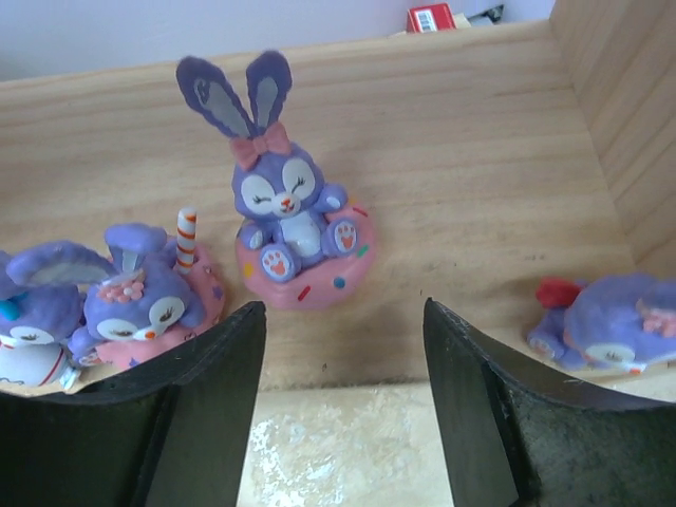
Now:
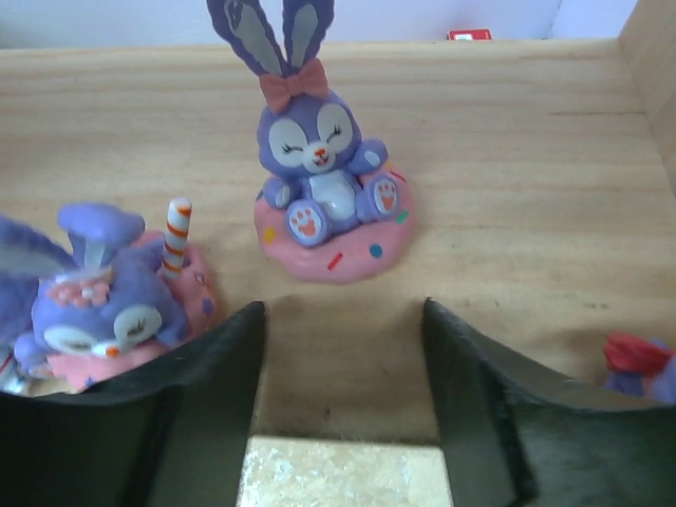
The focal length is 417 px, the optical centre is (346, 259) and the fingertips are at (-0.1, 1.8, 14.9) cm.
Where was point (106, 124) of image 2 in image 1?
[104, 143]
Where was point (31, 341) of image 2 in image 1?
[85, 334]
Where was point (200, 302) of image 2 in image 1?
[211, 290]
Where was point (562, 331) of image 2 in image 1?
[508, 281]
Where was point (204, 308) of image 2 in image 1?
[215, 295]
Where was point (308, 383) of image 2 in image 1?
[307, 346]
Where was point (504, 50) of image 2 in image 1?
[450, 40]
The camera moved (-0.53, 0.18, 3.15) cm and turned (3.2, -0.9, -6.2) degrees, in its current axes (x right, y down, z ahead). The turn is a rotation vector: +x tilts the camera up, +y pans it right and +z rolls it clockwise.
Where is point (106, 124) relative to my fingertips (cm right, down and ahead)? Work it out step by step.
In image 1: (104, 143)
Lens distortion: small
Without the rotation = (104, 143) rotated by (-3.2, 0.9, 6.2) degrees = (129, 144)
Disparity in x = 129 - 106 = 23 px
Pixels from centre = 129 - 346 = -217 px
Depth = (focal length * move right - pixels from centre * move ahead) / disparity = (417 * (-0.53) - (-217) * 3.15) / 23 = (-221.01 - (-683.55)) / 23 = 462.54 / 23 = 20.1 cm
Right of the camera: about -11.8 cm
Down from the camera: about -6.6 cm
From the fingertips = (right, down, depth) - fingertips = (-11.8, -6.6, 20.1) - (-0.1, 1.8, 14.9) = (-11.7, -8.4, 5.2) cm
Would closing now pinch that exact spot? no
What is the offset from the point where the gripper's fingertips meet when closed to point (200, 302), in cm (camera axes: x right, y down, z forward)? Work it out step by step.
In image 1: (211, 290)
Lens distortion: small
Without the rotation = (211, 290) rotated by (-3.2, 0.9, 6.2) degrees = (214, 299)
Disparity in x = 214 - 200 = 14 px
Pixels from centre = 214 - 346 = -132 px
Depth = (focal length * move right - pixels from centre * move ahead) / disparity = (417 * (-0.53) - (-132) * 3.15) / 14 = (-221.01 - (-415.8)) / 14 = 194.79 / 14 = 13.9 cm
Right of the camera = (x - centre x) * depth / focal length = (200 - 346) * 13.9 / 417 = -4.9 cm
Down from the camera = (y - centre y) * depth / focal length = (302 - 259) * 13.9 / 417 = 1.4 cm
From the fingertips = (right, down, depth) - fingertips = (-4.9, 1.4, 13.9) - (-0.1, 1.8, 14.9) = (-4.8, -0.4, -1.0) cm
Would closing now pinch that exact spot? maybe
